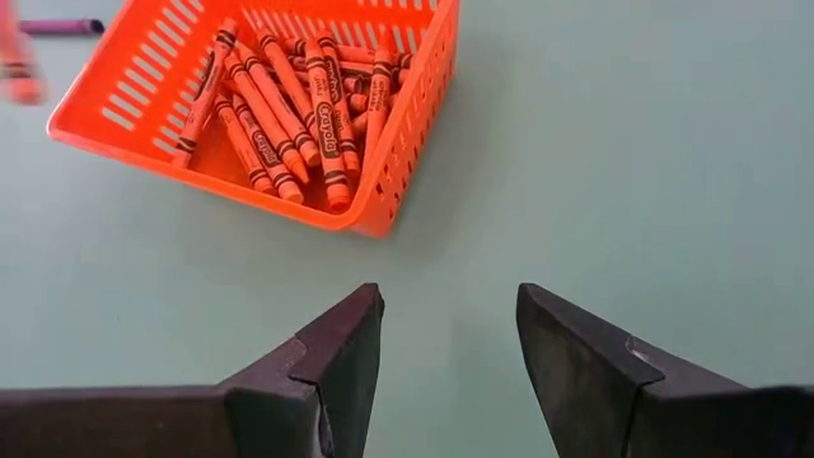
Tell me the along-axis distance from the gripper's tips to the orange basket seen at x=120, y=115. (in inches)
3.8 inches

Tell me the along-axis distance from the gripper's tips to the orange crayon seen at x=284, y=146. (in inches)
3.5 inches

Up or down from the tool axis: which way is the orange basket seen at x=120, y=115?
Up

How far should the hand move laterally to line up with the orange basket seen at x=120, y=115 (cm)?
Left 14.3 centimetres

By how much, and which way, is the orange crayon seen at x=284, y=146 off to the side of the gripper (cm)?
Left 6.7 centimetres

